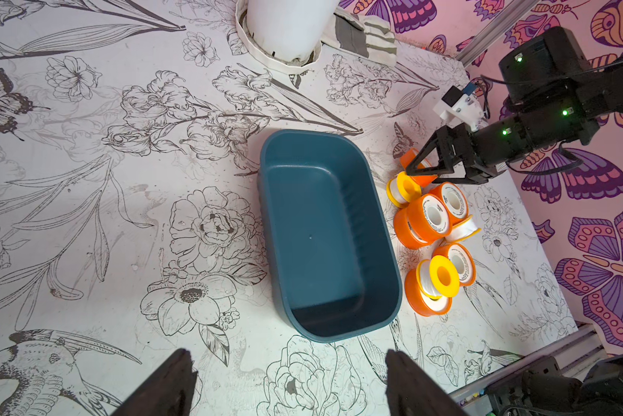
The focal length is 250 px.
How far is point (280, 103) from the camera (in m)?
0.427
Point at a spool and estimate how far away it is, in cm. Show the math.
Position in the image: (455, 251)
Edge pixels: (444, 246), (475, 279)
Apparent size = sqrt((475 - 444)**2 + (279 - 246)**2) = 45 px
Actual size ~ 7.3 cm
Depth = focal length * actual size / apparent size = 250 * 7.3 / 45 = 40.6 cm
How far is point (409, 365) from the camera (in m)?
0.086
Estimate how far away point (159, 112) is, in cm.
34.4
